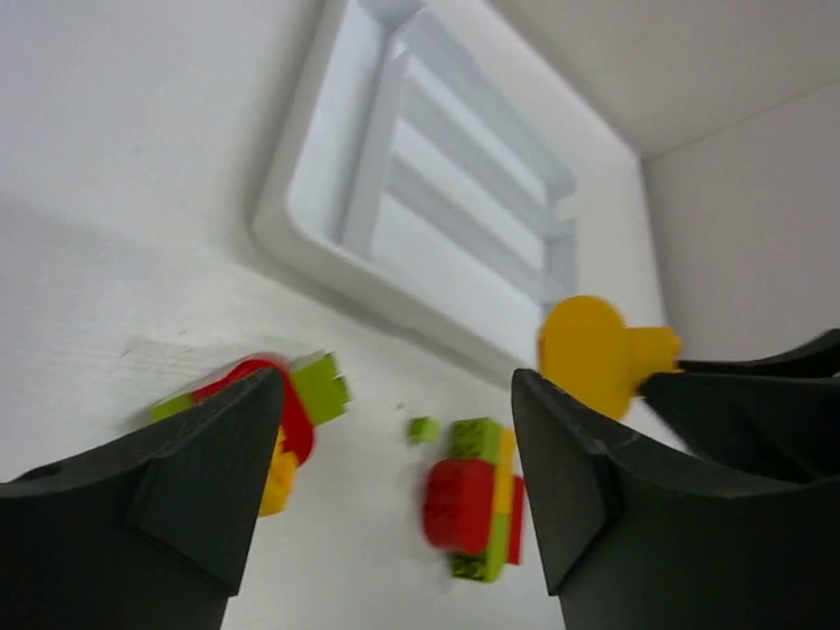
The lime green brick at <477, 436> — how wide is it in reality? A rough figure will do. 4 centimeters or so.
camera to the lime green brick at <477, 436> distance pls
A rough figure will do. I'd say 38 centimeters.
